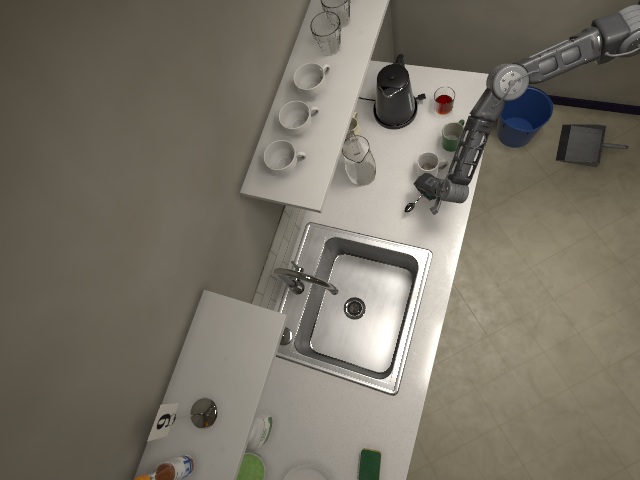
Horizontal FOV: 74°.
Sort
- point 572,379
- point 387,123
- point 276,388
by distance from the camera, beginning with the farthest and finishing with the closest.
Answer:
point 572,379 > point 387,123 > point 276,388

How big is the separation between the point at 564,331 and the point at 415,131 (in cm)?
136.8

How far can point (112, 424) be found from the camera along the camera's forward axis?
0.905 meters

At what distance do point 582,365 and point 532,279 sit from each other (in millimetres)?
484

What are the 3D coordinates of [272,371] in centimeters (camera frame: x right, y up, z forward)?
(-17.6, -48.7, 158.4)

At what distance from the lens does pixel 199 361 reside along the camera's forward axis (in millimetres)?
1069

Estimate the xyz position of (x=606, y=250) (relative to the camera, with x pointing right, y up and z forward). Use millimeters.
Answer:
(1541, -56, 2303)

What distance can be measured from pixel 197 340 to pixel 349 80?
2.692 feet

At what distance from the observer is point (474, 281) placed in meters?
2.401

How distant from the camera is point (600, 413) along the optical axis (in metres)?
2.097

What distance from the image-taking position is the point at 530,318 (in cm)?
228.6

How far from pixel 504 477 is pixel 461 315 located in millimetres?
804

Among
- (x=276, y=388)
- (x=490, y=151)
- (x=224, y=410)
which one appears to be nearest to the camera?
(x=224, y=410)

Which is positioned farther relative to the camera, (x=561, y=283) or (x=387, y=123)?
(x=561, y=283)

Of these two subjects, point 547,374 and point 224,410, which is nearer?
point 224,410

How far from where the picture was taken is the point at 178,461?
95.0cm

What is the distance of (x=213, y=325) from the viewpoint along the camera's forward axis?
1.089 meters

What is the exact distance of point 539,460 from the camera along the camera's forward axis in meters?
2.094

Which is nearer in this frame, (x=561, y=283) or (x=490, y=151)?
(x=561, y=283)

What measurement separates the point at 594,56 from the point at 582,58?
0.098 feet

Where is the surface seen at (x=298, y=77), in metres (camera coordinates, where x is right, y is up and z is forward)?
(-0.061, 0.457, 1.205)

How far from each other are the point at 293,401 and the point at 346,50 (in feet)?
3.876

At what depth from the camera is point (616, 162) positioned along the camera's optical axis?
2424 millimetres
